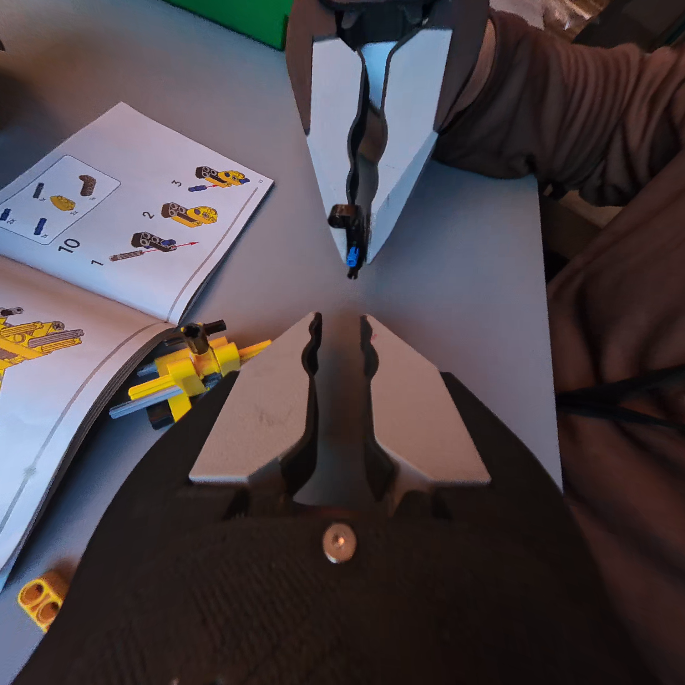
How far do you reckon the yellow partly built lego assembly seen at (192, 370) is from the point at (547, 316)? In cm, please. Measured in 3D, the distance from the yellow partly built lego assembly seen at (192, 370) to the point at (547, 316) is 25.9 cm.
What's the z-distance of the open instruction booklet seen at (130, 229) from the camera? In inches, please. The open instruction booklet seen at (130, 229) sits 6.0 in from the camera.
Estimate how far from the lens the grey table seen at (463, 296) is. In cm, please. The range from the camera to the grey table seen at (463, 296) is 21.5 cm.
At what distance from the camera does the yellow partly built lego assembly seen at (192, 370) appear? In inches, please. The camera sees the yellow partly built lego assembly seen at (192, 370) at a depth of 4.2 in.
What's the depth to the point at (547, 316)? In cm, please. Looking through the camera, the point at (547, 316) is about 23.5 cm away.
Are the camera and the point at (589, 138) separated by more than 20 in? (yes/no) No
